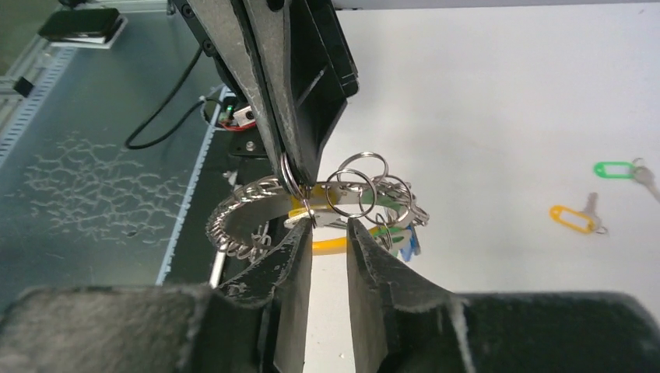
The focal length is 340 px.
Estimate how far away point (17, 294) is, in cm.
42.8
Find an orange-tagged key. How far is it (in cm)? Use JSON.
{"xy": [566, 217], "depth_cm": 40.4}
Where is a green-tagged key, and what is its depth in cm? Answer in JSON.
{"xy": [610, 170], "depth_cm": 42.7}
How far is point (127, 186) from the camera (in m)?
0.488
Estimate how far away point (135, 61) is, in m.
0.623
